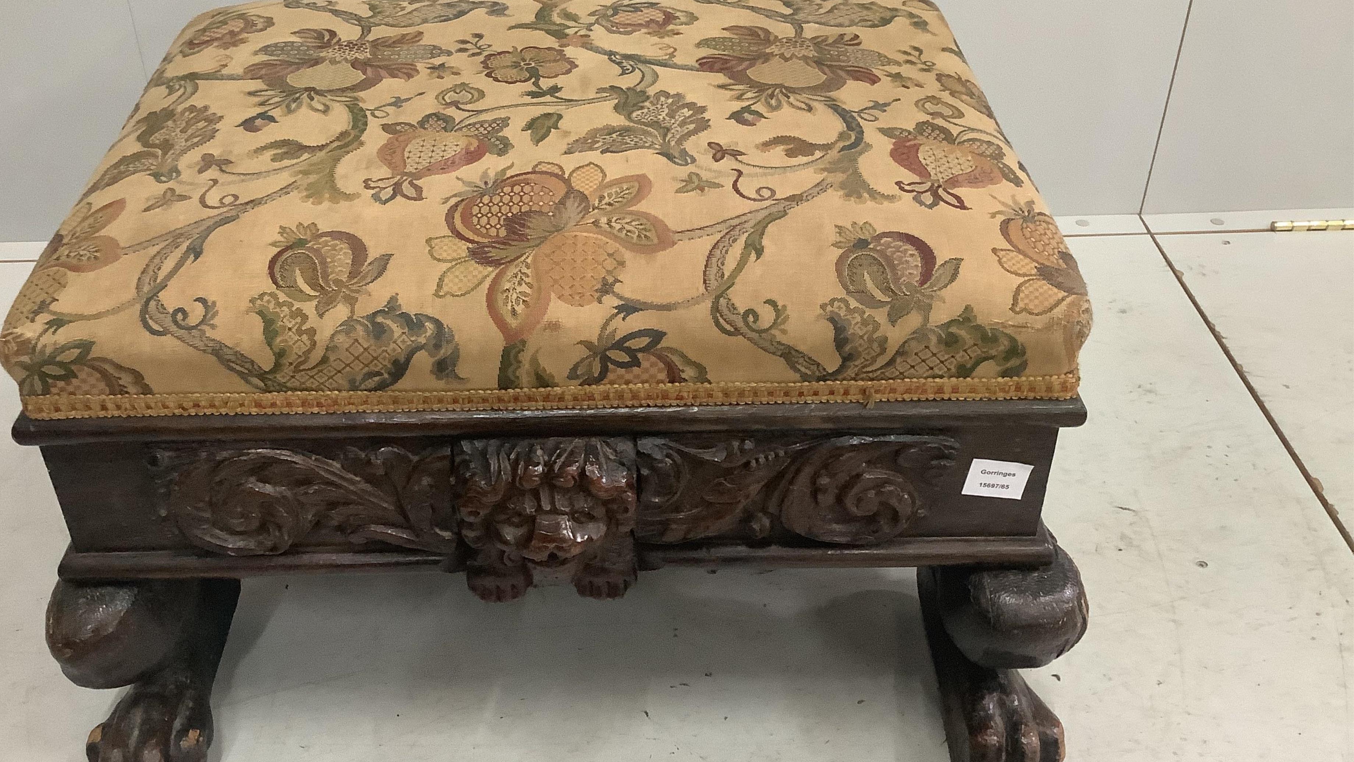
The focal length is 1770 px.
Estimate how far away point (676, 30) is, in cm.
139.7
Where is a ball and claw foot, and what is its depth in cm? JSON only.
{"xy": [989, 663], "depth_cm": 128.6}
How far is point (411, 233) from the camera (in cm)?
116.2
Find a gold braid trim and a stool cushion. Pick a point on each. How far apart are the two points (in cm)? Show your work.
Gold braid trim: pixel (542, 396), depth ≈ 114.4 cm
Stool cushion: pixel (549, 212), depth ≈ 117.4 cm
Offset across the image ≈ 12.2 cm
Depth offset = 117.4 - 114.4 = 3.0 cm
Distance = √(offset across the image² + depth offset²) = √(12.2² + 3.0²) = 12.6 cm
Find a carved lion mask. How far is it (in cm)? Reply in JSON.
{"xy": [545, 497], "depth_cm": 117.3}
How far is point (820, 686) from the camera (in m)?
1.405
